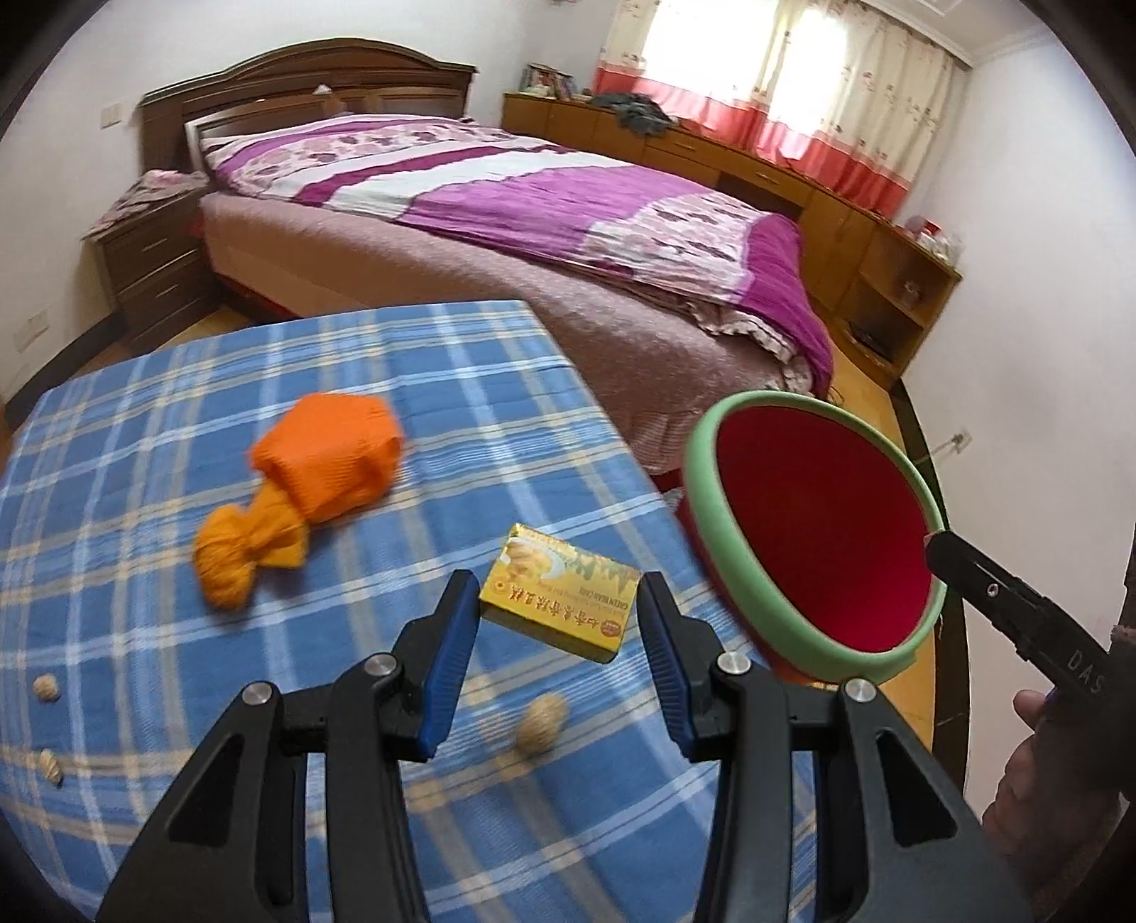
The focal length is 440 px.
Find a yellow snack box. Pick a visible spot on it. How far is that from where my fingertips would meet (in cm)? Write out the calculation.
Where the fingertips would meet: at (562, 583), depth ~ 13.1 cm
Yellow snack box: at (561, 604), depth ~ 11.0 cm
Ahead = object depth - fingertip depth = 11.0 - 13.1 = -2.1 cm
Right of the fingertips ~ 0.0 cm
Down from the fingertips ~ 0.0 cm
Distance = sqrt(ahead**2 + right**2 + down**2) = sqrt((-2.1)**2 + 0.0**2 + 0.0**2) = 2.1 cm
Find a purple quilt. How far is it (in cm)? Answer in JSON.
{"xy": [533, 214], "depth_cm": 73.4}
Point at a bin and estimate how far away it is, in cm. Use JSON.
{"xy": [817, 533], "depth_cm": 40.0}
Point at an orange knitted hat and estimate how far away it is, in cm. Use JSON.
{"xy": [313, 490], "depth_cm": 19.1}
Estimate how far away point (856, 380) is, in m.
1.841
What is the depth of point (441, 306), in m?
0.387
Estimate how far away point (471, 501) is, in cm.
24.4
